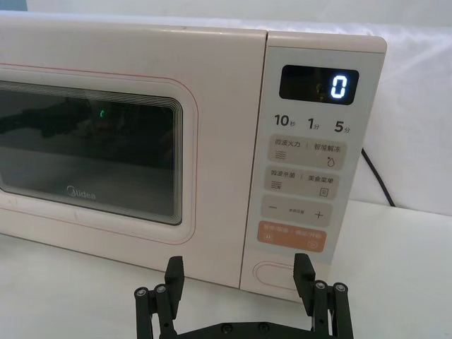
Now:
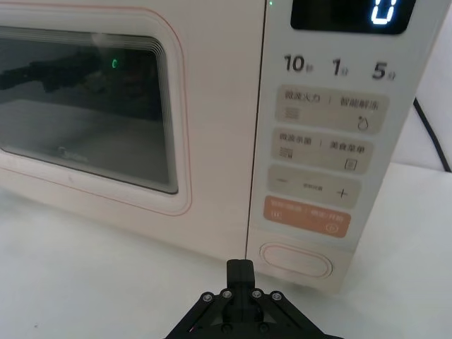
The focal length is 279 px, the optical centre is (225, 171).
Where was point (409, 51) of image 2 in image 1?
[356, 114]
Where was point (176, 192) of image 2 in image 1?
[180, 223]
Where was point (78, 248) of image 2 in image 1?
[78, 283]
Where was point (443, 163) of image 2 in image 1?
[389, 199]
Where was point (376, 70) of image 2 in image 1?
[337, 126]
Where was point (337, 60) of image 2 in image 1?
[311, 119]
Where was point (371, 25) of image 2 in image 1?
[331, 98]
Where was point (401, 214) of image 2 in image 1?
[361, 241]
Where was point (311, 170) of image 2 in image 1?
[295, 198]
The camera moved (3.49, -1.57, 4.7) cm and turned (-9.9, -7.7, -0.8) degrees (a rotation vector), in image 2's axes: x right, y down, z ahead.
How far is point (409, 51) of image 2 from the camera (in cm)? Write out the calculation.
Same point in image 1: (356, 114)
Lens distortion: small
With the camera's turn undone = (356, 114) rotated by (9.9, 7.7, 0.8) degrees = (416, 57)
Shift in x = 416 - 409 = 7 px, too small to triangulate
Estimated depth ~ 13.0 cm
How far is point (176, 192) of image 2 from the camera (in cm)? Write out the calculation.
Same point in image 1: (180, 223)
Lens distortion: small
With the camera's turn undone = (180, 223) rotated by (9.9, 7.7, 0.8) degrees = (218, 173)
Shift in x = 218 - 176 = 42 px
Pixels from centre = 218 - 225 = -7 px
Depth = (focal length * move right - pixels from centre * move ahead) / shift = (279 * 3.49 - (-7) * 4.7) / 42 = (973.71 - (-32.9)) / 42 = 1006.61 / 42 = 24.0 cm
